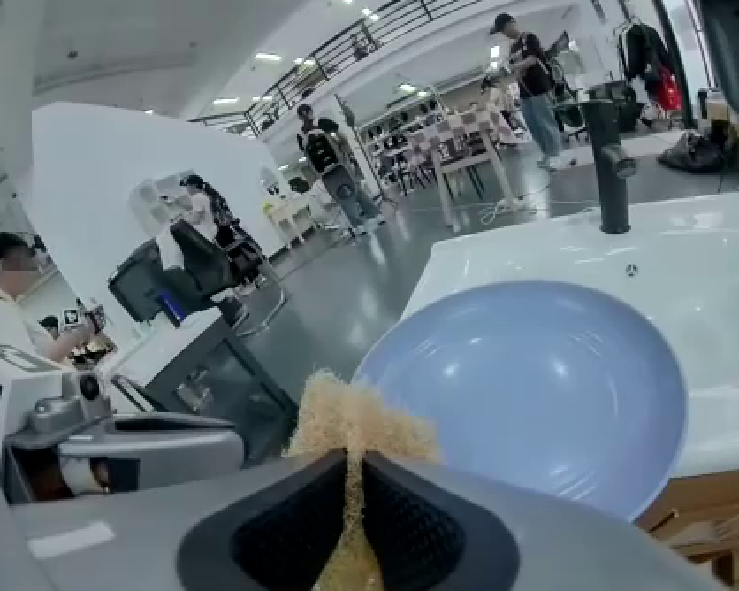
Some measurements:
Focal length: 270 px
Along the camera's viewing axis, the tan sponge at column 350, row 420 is 0.1m out.
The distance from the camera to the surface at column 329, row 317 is 1.7m.
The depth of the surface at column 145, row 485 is 0.1m.
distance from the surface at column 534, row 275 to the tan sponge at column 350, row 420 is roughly 0.3m
